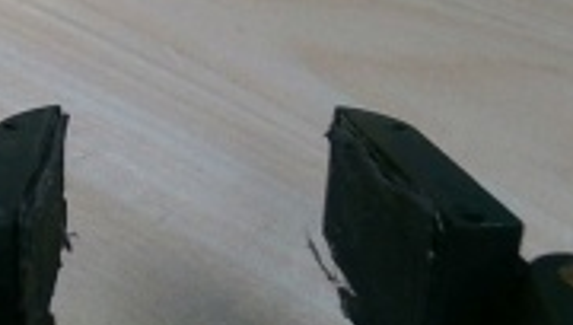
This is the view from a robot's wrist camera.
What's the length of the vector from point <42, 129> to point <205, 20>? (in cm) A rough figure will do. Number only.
8
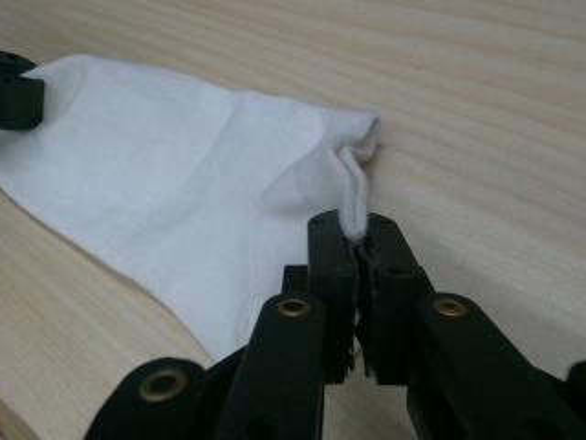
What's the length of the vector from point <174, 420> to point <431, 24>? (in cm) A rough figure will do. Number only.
16
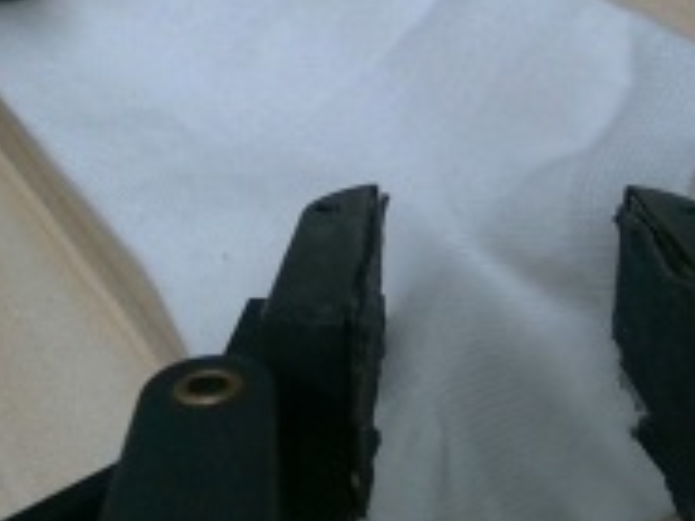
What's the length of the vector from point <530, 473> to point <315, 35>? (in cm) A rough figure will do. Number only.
8
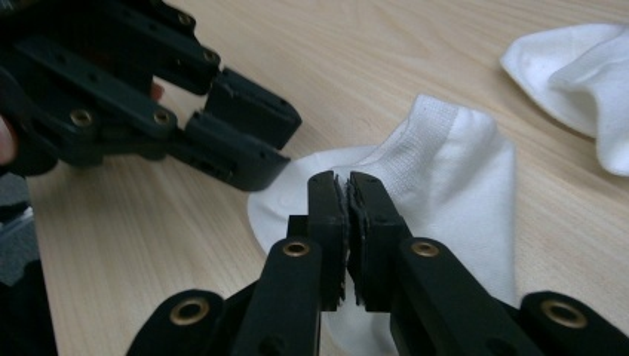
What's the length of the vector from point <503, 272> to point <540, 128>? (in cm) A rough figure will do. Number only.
9
